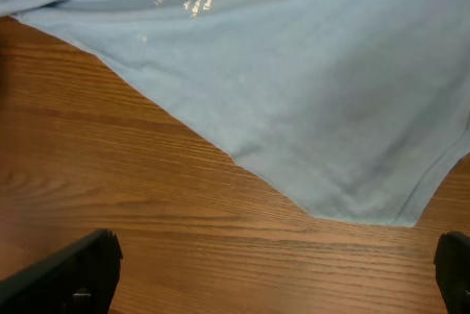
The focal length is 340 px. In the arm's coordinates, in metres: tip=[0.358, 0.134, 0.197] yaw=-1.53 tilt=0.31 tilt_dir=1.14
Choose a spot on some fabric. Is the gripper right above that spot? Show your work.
Fabric: at (335, 51)
Spot straight below the gripper: (344, 99)
Error right in the picture: about -0.010 m
Error up in the picture: about 0.038 m
Picture right, in the arm's axes = (cos(yaw), sin(yaw)) = (cos(-1.53), sin(-1.53)) = (0.041, -0.999)
Picture up, in the arm's axes = (-sin(yaw), cos(yaw)) = (0.999, 0.041)
Move = error right * picture right + error up * picture up = -0.010 * (0.041, -0.999) + 0.038 * (0.999, 0.041) = (0.038, 0.012) m
New position = tip + move = (0.358, 0.134) + (0.038, 0.012) = (0.396, 0.146) m
Length of the move = sqrt(0.038^2 + 0.012^2) = 0.040 m
Lined up (within 0.02 m)? 0.040 >= 0.02, so no
